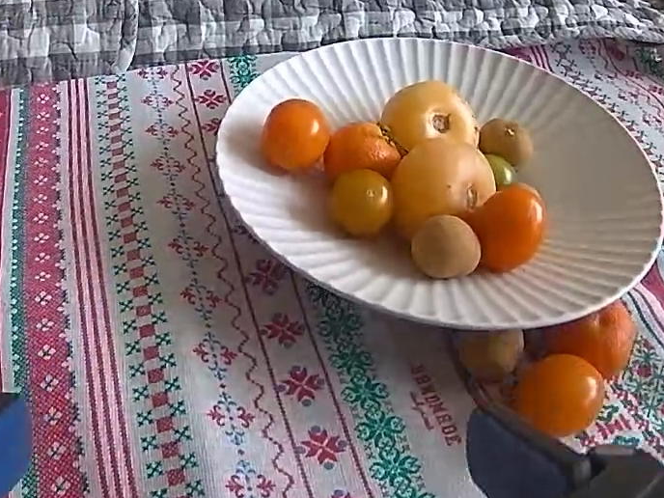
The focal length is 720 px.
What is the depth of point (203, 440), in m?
0.252
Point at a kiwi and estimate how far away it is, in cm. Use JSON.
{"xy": [445, 248], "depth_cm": 28.4}
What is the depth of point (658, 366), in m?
0.279
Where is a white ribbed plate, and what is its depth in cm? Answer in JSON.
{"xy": [590, 170], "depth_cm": 33.5}
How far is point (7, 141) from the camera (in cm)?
39.2
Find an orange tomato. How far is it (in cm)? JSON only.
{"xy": [295, 135], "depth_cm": 32.2}
